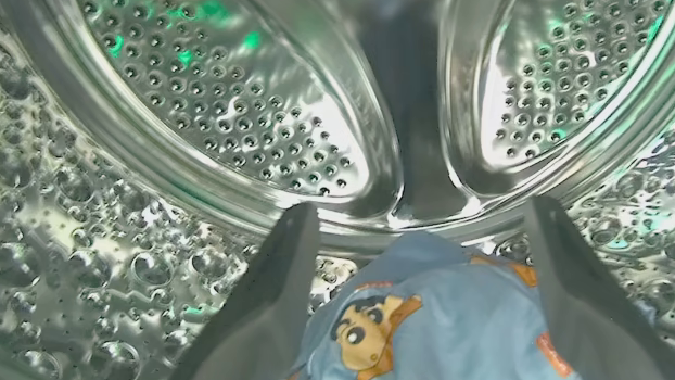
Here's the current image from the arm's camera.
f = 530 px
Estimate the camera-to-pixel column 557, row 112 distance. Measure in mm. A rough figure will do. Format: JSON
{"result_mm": 382}
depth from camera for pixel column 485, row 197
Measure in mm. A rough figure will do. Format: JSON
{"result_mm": 416}
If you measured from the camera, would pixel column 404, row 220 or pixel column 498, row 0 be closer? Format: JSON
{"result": "pixel column 498, row 0"}
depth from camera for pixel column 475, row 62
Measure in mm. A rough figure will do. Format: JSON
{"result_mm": 366}
